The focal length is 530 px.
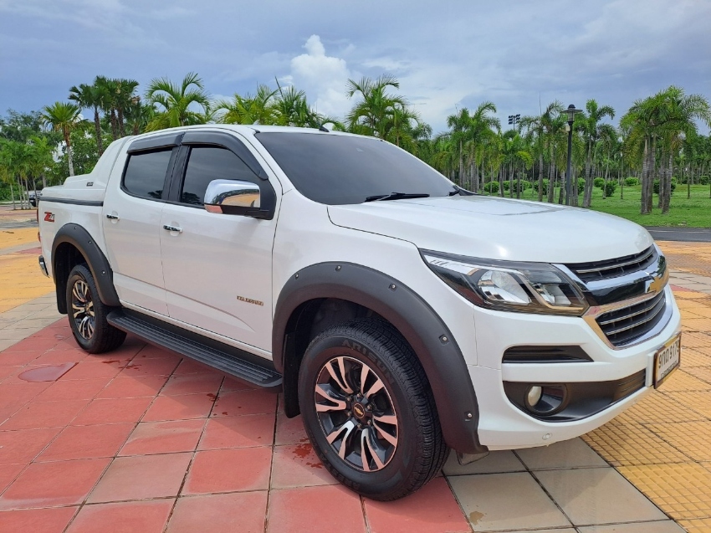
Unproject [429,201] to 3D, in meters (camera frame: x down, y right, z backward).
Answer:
(-0.36, 0.41, -2.93)

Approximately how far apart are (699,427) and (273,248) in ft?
9.00

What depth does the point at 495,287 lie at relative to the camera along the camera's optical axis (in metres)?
2.00

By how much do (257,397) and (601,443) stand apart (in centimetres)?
220

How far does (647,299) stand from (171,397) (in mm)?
3055

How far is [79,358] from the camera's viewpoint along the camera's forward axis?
15.4ft

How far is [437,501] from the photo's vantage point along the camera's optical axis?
2451 millimetres

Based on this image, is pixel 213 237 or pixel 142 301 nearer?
pixel 213 237

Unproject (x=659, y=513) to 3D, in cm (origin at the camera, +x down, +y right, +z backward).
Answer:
(109, 134, -234)

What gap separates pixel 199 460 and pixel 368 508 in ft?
3.29

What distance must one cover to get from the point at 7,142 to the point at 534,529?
71.5 metres

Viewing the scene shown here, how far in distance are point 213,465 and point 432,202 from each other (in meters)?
1.82

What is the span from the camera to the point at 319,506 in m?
2.42

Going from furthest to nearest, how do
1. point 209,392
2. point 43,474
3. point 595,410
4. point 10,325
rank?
point 10,325
point 209,392
point 43,474
point 595,410

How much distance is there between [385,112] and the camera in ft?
70.7

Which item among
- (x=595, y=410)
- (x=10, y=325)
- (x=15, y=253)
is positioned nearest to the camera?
(x=595, y=410)

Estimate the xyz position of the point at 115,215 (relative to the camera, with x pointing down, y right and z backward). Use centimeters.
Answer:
(-38, -179, -396)

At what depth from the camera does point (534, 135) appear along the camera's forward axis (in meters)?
42.6

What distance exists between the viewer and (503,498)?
248 centimetres

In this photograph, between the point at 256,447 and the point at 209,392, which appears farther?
the point at 209,392

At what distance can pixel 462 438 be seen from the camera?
2.08m

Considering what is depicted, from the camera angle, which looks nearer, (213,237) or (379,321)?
(379,321)

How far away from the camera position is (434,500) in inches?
96.8
